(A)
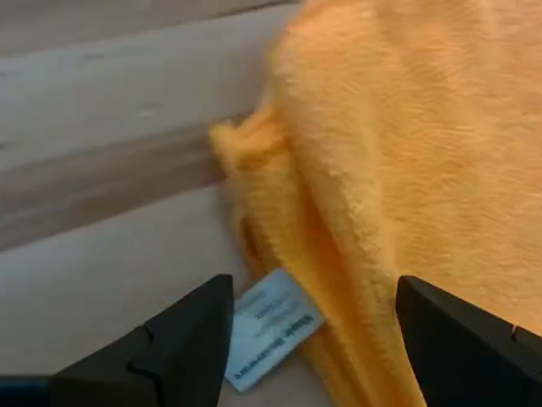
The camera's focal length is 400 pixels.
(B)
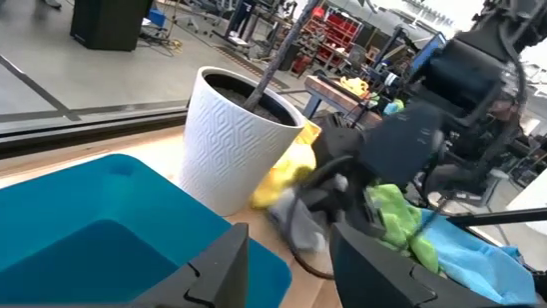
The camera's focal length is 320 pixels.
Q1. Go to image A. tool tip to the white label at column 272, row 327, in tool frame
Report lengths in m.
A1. 0.013 to the left, 0.007 down and 0.004 back

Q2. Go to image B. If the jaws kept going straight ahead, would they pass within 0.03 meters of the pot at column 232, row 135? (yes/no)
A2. no

